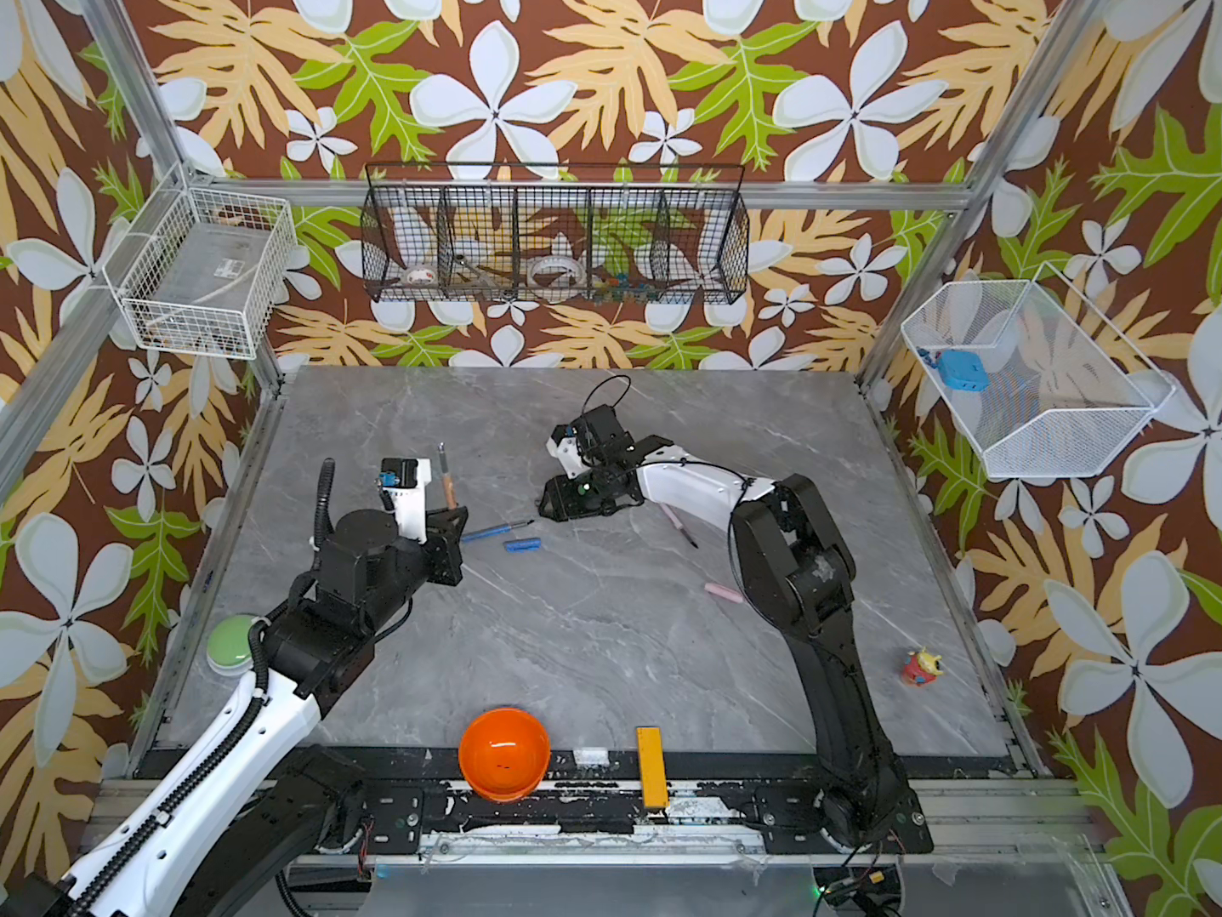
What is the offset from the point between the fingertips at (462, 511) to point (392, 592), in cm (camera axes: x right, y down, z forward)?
-5.1, 6.3, -14.8
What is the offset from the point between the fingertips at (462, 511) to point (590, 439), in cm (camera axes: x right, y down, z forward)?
16.6, -8.9, 10.5
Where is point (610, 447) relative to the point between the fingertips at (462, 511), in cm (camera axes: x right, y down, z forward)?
19.1, -7.7, 8.4
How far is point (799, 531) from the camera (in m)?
0.65
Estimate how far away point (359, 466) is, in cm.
110.4
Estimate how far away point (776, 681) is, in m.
0.86
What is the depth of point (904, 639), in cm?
89.9
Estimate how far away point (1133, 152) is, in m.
0.71
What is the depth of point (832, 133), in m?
0.90
